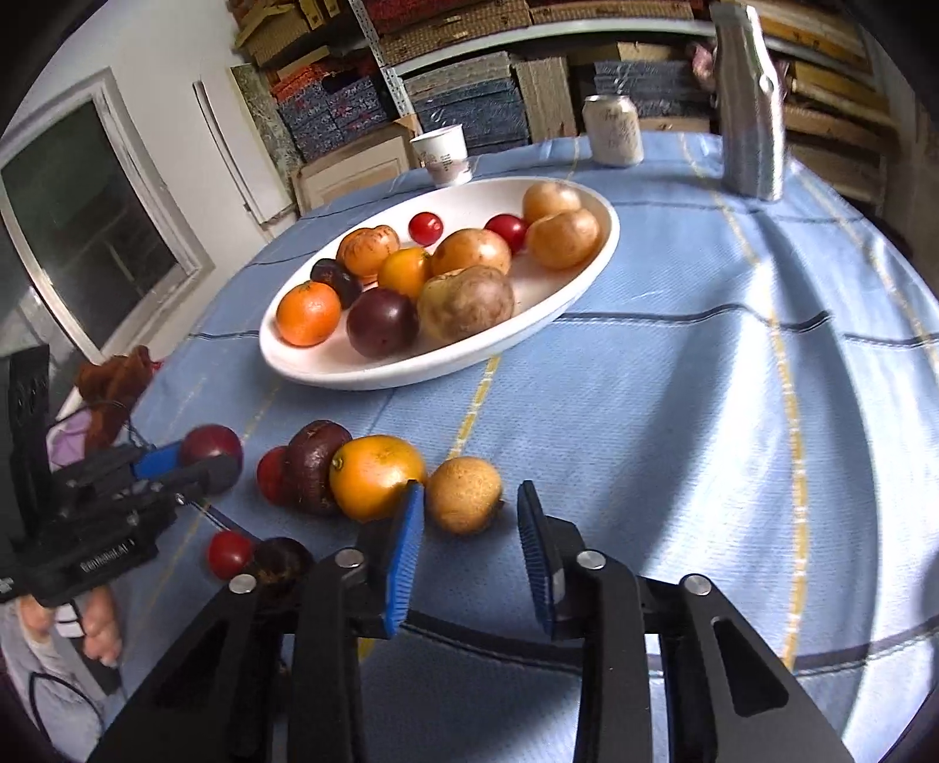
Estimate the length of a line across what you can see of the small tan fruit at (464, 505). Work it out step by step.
Physical span ≈ 2.8 cm
Edges: (464, 456), (464, 535)
Span in the image = 535 - 456 = 79 px
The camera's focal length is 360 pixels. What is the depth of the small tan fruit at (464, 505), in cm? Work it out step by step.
Depth = focal length · physical span / span in the image = 360 · 2.8 / 79 = 12.8 cm
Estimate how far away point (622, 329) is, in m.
0.172
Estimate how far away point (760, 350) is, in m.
0.130
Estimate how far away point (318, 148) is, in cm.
124.0
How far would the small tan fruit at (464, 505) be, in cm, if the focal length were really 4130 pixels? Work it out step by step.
Depth = focal length · physical span / span in the image = 4130 · 2.8 / 79 = 146.4 cm
